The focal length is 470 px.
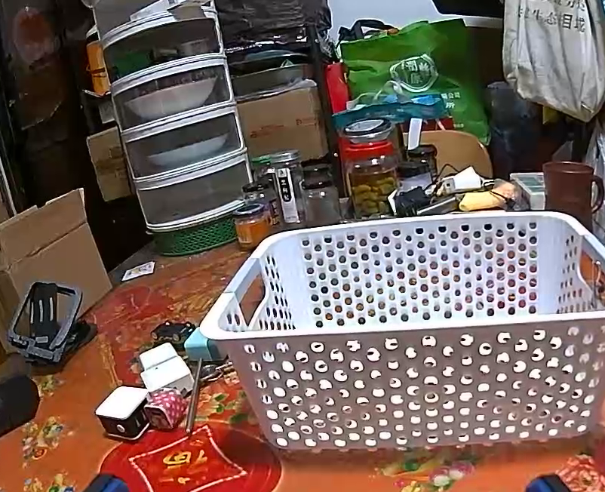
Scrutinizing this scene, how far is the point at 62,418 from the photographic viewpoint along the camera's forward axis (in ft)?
1.51

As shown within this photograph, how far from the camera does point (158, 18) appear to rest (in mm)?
764

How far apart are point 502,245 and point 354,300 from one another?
0.17m

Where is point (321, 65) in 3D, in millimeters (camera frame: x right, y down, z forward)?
(49, -531, 1279)

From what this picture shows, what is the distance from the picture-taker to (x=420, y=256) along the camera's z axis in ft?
1.51

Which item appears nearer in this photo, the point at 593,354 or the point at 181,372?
the point at 593,354

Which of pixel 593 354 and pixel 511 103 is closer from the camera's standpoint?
pixel 593 354

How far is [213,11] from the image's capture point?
84.8 cm

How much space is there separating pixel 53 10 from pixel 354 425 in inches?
62.18

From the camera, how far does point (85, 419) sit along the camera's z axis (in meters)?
0.45

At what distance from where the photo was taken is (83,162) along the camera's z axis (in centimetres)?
143.5

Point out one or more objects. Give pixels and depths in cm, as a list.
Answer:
- white perforated basket [431,375]: 27.6 cm
- black phone stand [47,322]: 59.5 cm
- pink dotted plug [167,407]: 40.0 cm

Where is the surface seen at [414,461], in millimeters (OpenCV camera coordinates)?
(86, 162, 317)

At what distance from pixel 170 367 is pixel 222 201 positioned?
506 mm

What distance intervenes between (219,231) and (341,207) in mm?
244

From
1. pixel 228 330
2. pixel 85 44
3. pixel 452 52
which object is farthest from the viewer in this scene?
pixel 85 44

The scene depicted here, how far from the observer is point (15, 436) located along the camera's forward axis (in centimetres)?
44.0

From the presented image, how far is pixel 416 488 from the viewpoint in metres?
0.29
